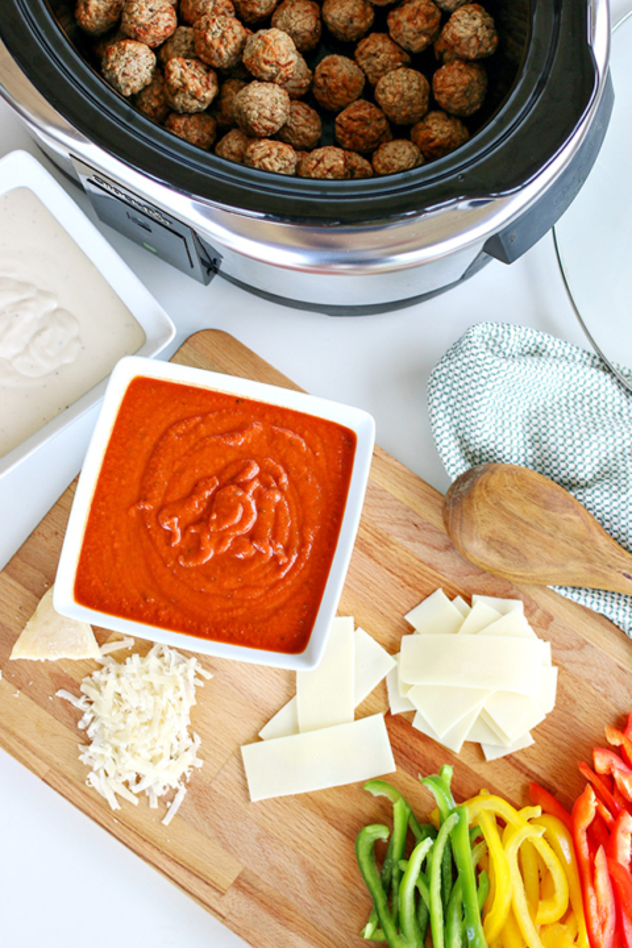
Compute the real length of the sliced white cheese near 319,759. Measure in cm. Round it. 8 cm
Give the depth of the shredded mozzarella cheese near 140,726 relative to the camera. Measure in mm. 566 mm
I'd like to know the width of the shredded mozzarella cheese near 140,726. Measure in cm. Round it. 6 cm
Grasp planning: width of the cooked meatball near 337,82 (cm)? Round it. 3 cm
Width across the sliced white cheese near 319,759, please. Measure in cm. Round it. 3 cm
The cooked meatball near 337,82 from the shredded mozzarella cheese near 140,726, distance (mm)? 343 mm
